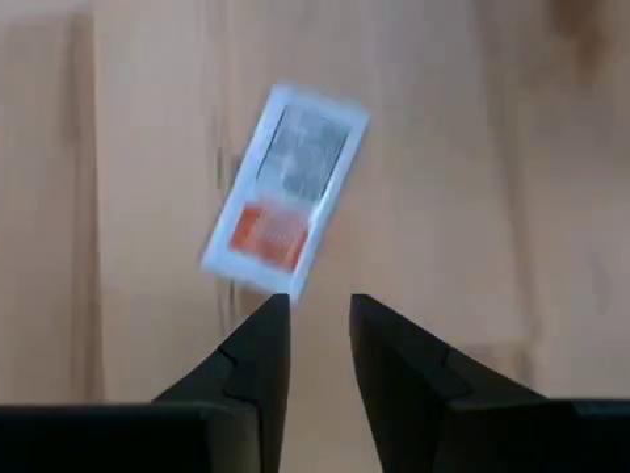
Prompt: how wide would u say the small white packet is
Tell me briefly.
Response: Just about 0.03 m.

Prompt: length the small white packet please
Tell me briefly.
Response: Maybe 0.07 m.

